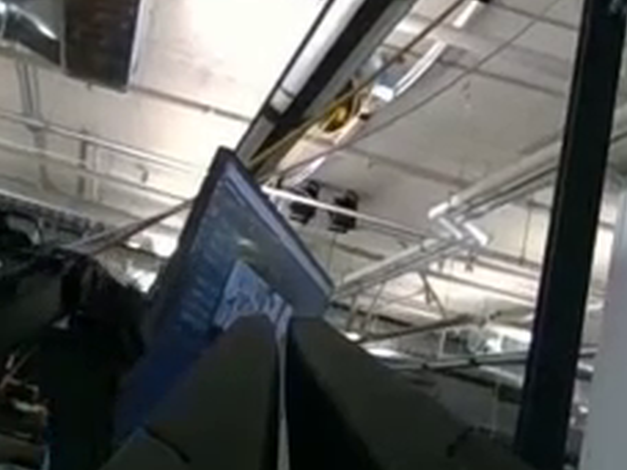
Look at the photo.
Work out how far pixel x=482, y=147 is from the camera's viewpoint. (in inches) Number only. 158.9
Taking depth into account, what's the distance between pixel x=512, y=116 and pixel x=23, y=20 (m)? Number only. 1.998
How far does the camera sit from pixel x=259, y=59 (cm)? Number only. 376.2
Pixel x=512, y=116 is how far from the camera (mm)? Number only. 3735
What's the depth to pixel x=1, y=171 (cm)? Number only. 513.9
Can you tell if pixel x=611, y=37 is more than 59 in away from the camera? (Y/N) N
